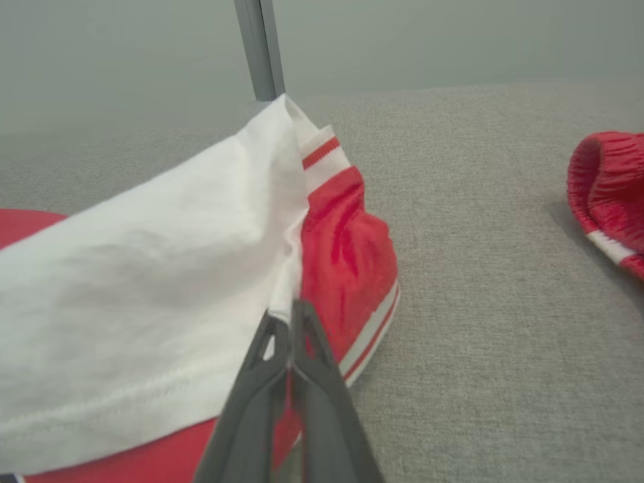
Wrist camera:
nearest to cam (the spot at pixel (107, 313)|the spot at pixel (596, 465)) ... the spot at pixel (107, 313)
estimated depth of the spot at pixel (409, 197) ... 0.219 meters
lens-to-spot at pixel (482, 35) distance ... 0.566 meters
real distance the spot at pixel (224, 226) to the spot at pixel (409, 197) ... 0.137 meters
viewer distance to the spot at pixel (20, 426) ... 0.077 meters
